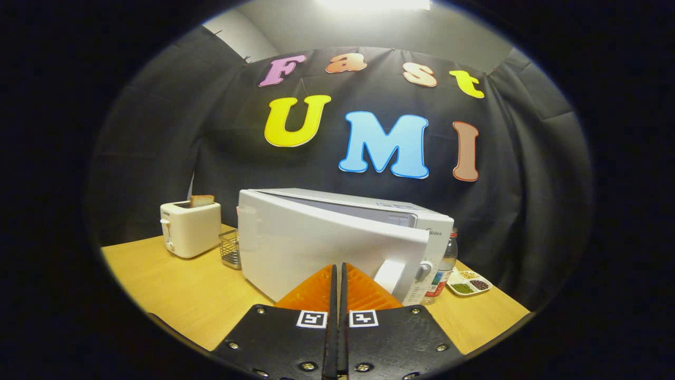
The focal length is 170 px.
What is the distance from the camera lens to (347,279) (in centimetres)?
11.2

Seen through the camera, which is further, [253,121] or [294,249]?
[253,121]

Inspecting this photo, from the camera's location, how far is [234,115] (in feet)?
2.332

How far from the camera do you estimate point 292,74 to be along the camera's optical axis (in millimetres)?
708

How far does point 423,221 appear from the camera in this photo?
0.806 ft

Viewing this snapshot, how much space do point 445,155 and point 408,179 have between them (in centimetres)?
20.5

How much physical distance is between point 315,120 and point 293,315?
0.753 meters

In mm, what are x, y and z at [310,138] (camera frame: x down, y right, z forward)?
(-278, -129, 665)

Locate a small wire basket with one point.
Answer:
(230, 247)

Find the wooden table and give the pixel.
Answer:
[174,290]

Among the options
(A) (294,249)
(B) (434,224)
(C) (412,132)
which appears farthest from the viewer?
(C) (412,132)

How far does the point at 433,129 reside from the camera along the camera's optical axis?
1.949ft

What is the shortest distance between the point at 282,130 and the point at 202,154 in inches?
21.48

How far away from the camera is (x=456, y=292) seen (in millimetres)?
300

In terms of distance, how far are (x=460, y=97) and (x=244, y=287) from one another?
1181 millimetres

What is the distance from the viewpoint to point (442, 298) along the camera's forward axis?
0.975 feet

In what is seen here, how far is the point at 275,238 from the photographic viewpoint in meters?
0.211

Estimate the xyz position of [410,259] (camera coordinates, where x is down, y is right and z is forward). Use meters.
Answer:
(0.063, 0.059, 0.133)

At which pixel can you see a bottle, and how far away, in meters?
[445, 266], 0.274 meters

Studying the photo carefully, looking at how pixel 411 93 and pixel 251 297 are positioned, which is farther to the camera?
pixel 411 93

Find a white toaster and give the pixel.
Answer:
(190,228)

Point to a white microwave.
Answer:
[295,247]
